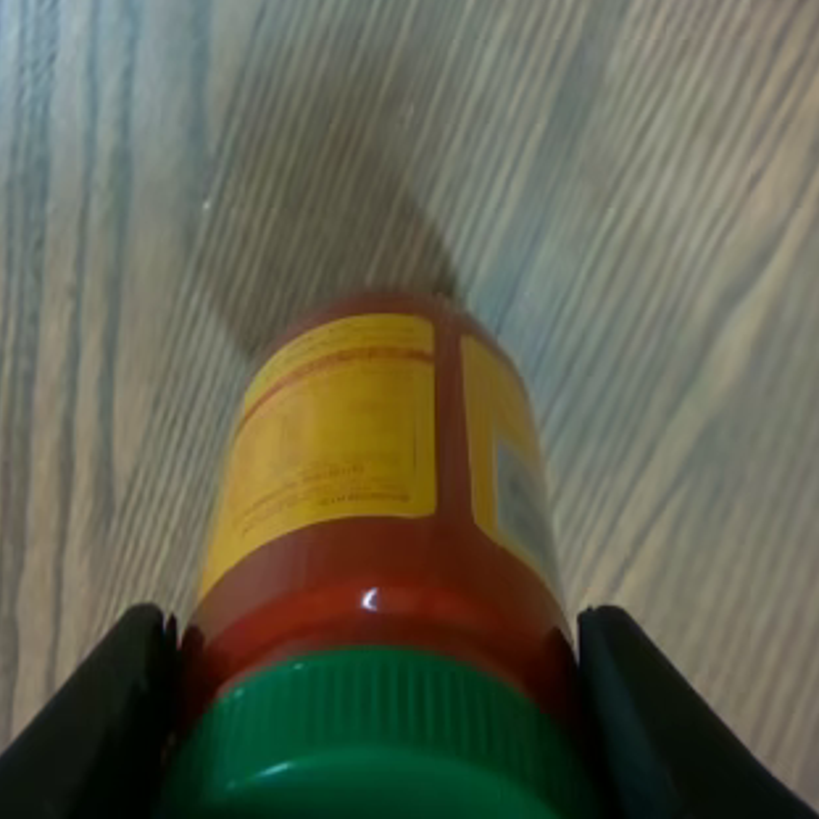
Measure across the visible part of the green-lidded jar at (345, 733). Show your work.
Actual size ≈ 3.2 cm
Edge pixels: (190, 733), (562, 733)
Size in pixels = 562 - 190 = 372 px
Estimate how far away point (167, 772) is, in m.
0.076
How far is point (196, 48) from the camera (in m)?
0.220
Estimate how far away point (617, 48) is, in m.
0.228
